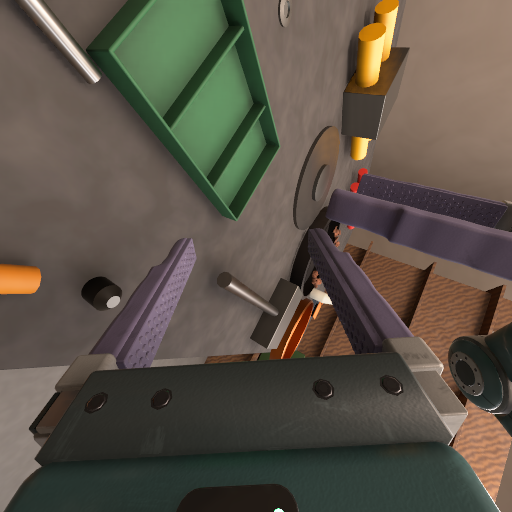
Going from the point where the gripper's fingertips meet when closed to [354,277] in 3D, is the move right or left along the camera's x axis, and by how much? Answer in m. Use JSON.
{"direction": "right", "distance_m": 0.048}

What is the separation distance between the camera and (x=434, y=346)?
184.2cm

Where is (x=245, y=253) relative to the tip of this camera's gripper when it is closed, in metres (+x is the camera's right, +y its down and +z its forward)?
(-0.017, 0.004, 0.294)

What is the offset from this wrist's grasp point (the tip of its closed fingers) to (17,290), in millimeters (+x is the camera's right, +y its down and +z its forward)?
(-157, 32, -9)

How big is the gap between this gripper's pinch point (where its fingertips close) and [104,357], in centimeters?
11.1

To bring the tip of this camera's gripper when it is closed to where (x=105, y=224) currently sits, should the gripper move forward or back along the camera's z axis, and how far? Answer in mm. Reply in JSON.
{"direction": "forward", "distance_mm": 43}

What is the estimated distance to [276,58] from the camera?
323 millimetres

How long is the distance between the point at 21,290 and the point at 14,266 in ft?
0.06

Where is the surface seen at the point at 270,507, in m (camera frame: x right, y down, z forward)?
(0.002, 0.039, 0.036)

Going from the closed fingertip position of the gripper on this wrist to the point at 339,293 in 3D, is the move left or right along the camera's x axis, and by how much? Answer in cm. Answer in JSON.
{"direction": "right", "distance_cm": 4.0}

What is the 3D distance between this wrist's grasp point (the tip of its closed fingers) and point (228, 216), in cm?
18.0

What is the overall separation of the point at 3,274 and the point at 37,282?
0.73 inches

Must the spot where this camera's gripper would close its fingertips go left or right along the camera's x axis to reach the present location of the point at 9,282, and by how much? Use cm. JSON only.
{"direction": "left", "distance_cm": 15.6}

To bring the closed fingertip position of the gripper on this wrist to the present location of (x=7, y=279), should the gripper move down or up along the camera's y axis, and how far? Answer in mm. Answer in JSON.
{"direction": "down", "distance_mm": 24}

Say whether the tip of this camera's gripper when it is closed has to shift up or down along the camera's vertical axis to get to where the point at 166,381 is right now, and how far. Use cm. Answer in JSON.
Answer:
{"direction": "down", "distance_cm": 3.9}

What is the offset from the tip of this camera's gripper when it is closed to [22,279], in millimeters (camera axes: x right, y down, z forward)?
(-153, 24, -9)

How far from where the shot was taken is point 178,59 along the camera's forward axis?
0.678ft

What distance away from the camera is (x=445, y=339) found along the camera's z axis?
1838mm

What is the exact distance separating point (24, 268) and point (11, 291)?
0.02 meters

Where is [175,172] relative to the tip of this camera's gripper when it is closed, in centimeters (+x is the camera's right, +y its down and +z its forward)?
(-8.3, -8.1, 8.5)
